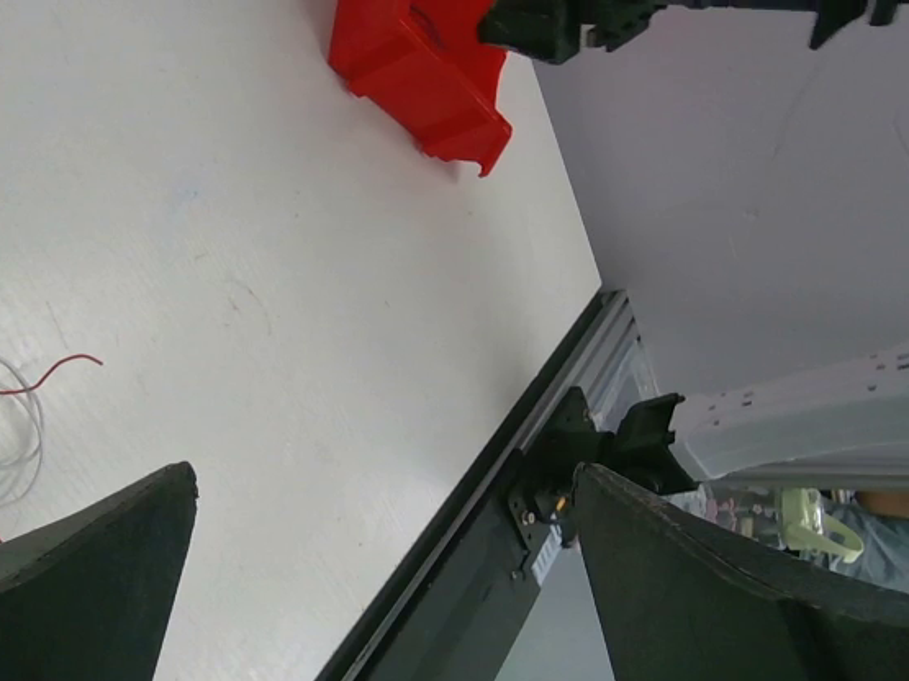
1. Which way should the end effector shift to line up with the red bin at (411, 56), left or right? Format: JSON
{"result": "right"}
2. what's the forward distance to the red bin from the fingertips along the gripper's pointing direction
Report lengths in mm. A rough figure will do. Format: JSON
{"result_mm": 375}
